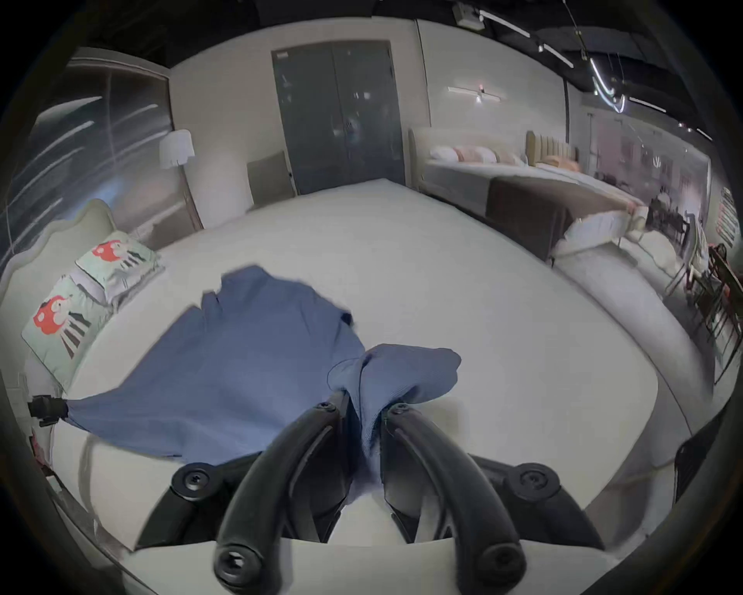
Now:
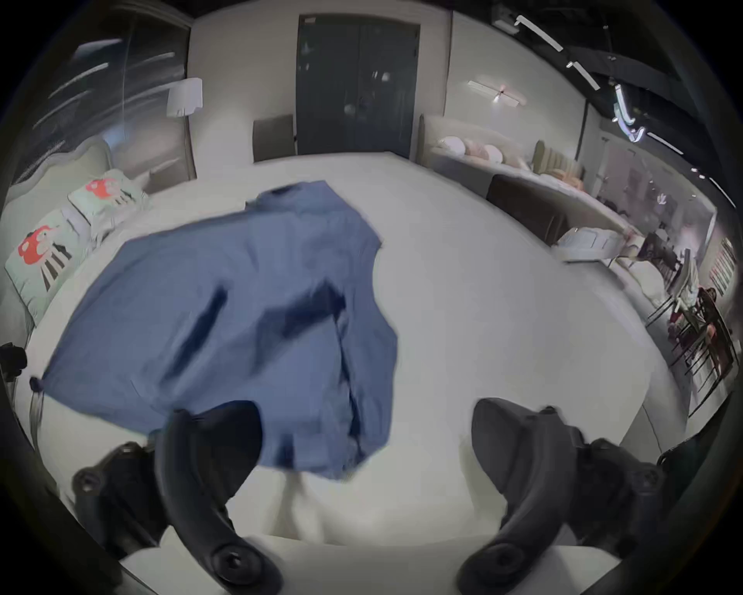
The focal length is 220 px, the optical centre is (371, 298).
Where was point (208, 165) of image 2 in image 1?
[210, 212]
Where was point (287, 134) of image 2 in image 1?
[282, 171]
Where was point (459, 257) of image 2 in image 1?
[462, 312]
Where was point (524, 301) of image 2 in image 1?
[528, 349]
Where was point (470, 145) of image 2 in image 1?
[462, 151]
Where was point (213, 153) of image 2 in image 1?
[213, 197]
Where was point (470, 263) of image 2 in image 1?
[474, 317]
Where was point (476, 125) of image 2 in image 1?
[464, 128]
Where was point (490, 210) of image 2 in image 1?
[491, 236]
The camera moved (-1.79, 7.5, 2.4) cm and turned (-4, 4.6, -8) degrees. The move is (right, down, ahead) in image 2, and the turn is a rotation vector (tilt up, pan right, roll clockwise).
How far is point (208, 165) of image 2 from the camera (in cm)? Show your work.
In image 1: (210, 212)
Lens distortion: too large to triangulate
Depth ≈ 182.6 cm
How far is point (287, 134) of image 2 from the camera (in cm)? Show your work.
In image 1: (282, 171)
Lens distortion: too large to triangulate
Depth ≈ 146.6 cm
